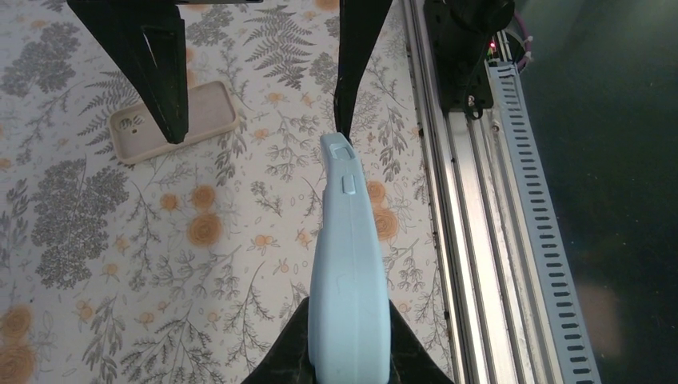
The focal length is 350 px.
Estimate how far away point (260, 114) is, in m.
0.451
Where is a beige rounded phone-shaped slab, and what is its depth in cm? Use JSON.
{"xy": [140, 143], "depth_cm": 42.5}
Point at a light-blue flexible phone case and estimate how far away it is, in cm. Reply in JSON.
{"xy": [349, 316], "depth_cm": 6.6}
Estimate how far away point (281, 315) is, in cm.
36.7
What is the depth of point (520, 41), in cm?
50.6
